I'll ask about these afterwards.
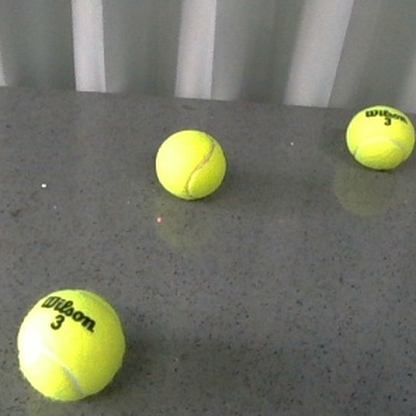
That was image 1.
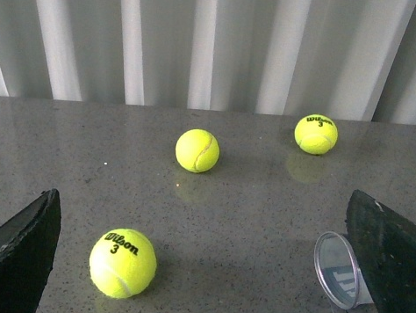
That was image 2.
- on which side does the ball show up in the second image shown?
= left
